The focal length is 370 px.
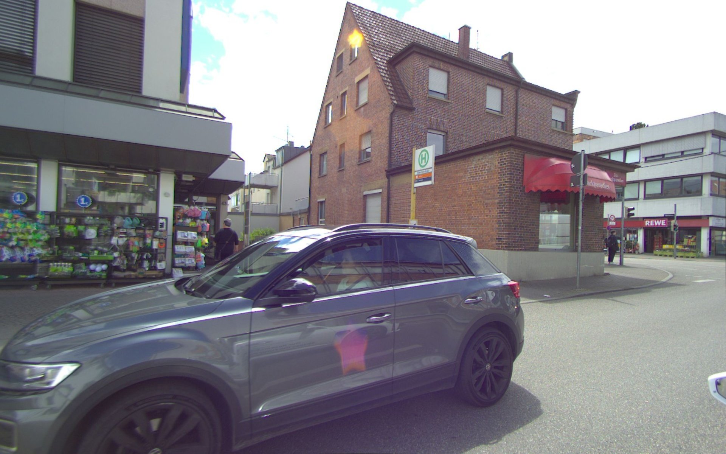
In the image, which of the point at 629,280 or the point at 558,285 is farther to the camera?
the point at 629,280

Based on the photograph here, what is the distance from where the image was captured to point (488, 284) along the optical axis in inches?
134

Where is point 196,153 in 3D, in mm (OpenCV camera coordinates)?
(-3803, -1632, 8334)

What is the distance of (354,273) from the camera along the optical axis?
4.39 meters

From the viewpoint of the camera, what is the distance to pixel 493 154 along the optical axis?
1161cm

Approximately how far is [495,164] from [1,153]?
12.1m

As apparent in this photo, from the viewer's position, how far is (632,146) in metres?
39.3

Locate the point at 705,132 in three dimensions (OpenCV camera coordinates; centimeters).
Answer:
(3063, -837, 3357)

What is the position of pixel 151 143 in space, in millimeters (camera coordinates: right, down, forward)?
(-4524, -1756, 7852)

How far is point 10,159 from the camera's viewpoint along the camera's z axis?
8585mm

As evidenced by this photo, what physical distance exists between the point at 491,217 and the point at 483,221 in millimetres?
353

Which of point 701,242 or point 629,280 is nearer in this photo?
point 629,280

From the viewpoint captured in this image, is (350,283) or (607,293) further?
(607,293)

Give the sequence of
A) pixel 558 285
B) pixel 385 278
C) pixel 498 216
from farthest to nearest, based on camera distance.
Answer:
pixel 498 216, pixel 558 285, pixel 385 278

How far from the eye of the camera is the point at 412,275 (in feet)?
11.3

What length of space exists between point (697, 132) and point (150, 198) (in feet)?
144

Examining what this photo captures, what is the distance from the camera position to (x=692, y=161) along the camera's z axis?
33.7 meters

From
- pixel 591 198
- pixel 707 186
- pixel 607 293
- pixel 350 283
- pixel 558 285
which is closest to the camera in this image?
pixel 350 283

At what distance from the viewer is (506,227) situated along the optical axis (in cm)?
1127

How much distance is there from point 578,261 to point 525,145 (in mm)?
4606

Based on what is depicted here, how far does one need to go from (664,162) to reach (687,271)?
26.7m

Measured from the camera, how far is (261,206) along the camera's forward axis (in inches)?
1334

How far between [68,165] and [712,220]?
45.3 meters
